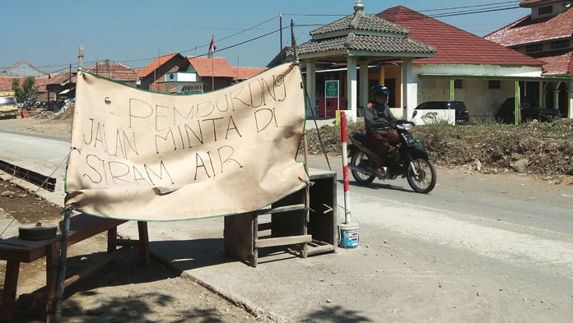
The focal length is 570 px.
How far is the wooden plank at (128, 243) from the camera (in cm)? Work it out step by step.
Edges: (116, 242), (139, 244)
Physical span ≈ 24.1 cm
Span in pixels = √((139 - 116)² + (244 - 242)²) = 23 px
Depth = focal length × physical span / span in pixels = 570 × 24.1 / 23 = 597.3 cm
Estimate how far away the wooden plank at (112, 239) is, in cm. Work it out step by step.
Edges: (112, 227), (111, 252)
Physical span ≈ 25.2 cm
Span in pixels = √((112 - 111)² + (252 - 227)²) = 25 px
Depth = focal length × physical span / span in pixels = 570 × 25.2 / 25 = 574.6 cm
